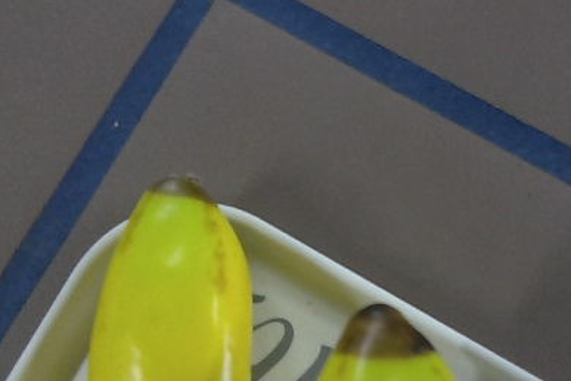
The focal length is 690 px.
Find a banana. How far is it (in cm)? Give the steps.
Position in the image: (171, 333)
Edge pixels: (89, 355), (249, 365)
Size in the image = √((249 − 89)² + (365 − 355)²) = 160 px
True size ≈ 3.4 cm
Distance from the camera = focal length × true size ÷ size in the image = 690 × 3.4 ÷ 160 = 14.7 cm
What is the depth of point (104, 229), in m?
0.188
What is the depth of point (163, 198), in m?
0.157
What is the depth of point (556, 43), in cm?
19.5
